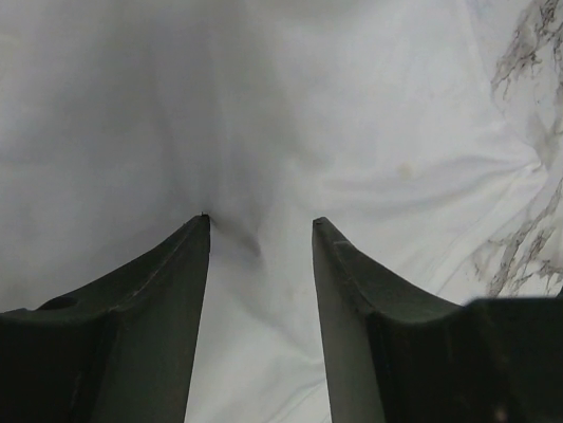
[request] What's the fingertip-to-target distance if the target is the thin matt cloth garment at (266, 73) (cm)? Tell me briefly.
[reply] The distance separating the thin matt cloth garment at (266, 73) from the fingertips is 7.1 cm.
